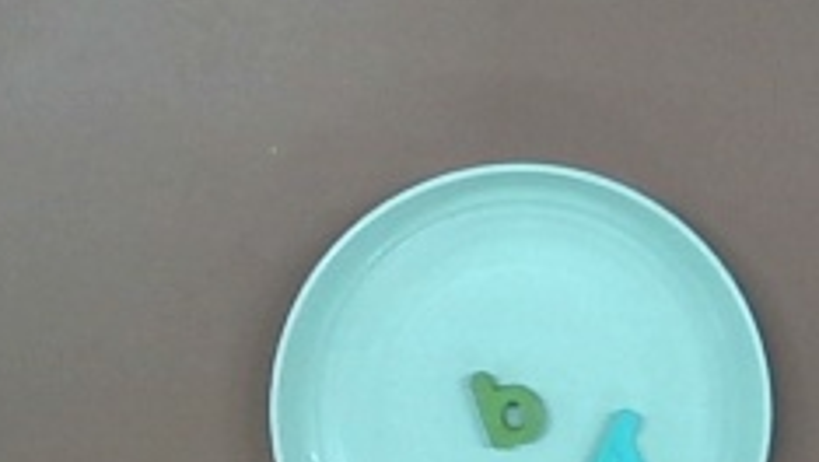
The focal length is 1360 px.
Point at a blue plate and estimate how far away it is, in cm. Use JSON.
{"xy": [554, 281], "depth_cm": 55.0}
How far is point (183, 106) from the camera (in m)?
0.55
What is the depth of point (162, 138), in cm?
55.3
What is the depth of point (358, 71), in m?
0.55
